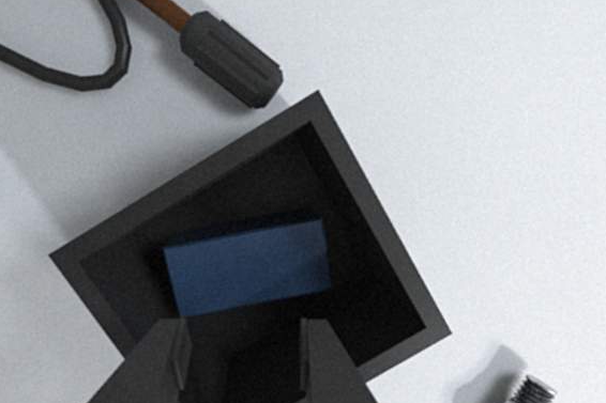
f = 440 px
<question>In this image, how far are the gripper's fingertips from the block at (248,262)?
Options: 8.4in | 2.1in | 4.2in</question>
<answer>2.1in</answer>
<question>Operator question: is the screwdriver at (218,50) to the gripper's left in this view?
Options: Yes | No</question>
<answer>Yes</answer>
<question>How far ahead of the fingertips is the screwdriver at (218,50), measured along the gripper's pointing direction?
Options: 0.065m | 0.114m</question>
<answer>0.114m</answer>
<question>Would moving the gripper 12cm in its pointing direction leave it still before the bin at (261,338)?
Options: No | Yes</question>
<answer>No</answer>
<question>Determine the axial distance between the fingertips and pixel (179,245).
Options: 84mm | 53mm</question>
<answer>53mm</answer>
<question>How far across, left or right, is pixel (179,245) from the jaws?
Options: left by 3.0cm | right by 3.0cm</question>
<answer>left by 3.0cm</answer>
